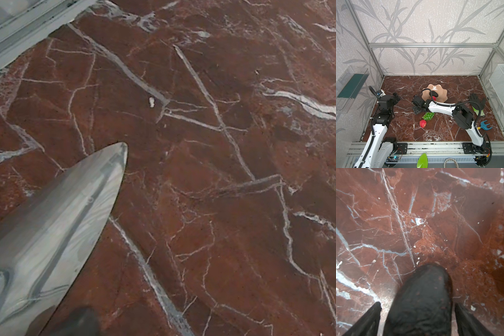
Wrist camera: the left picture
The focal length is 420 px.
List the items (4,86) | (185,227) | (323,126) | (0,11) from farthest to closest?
(0,11), (323,126), (4,86), (185,227)

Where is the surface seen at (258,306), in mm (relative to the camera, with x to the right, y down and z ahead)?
(68, 94, 321)

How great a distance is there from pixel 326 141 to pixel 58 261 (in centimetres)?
23.4

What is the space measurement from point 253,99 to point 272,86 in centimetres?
2.7

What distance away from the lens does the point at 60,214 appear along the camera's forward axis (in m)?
0.321

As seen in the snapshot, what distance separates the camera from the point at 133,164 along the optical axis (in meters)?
0.352

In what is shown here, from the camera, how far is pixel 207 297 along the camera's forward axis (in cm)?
32.0

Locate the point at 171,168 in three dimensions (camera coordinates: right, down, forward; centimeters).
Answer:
(0.5, -0.1, 35.4)

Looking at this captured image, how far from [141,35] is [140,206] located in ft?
0.494

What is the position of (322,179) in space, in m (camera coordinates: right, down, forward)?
(0.138, 0.012, 0.367)

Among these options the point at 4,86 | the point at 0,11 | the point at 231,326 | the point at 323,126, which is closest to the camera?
the point at 231,326

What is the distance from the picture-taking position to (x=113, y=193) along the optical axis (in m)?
0.338

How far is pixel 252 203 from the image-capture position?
0.350 meters

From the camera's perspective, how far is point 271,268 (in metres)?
0.332

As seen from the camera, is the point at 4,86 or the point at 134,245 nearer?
the point at 134,245

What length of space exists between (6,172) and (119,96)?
92 millimetres

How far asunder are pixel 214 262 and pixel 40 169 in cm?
13.7

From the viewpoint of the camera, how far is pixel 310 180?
0.366 m

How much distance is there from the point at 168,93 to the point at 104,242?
0.407 ft

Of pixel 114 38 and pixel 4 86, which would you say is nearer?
pixel 4 86

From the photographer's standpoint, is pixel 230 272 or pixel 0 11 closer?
pixel 230 272

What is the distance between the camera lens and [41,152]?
13.66 inches

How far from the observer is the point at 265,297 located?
12.73 inches
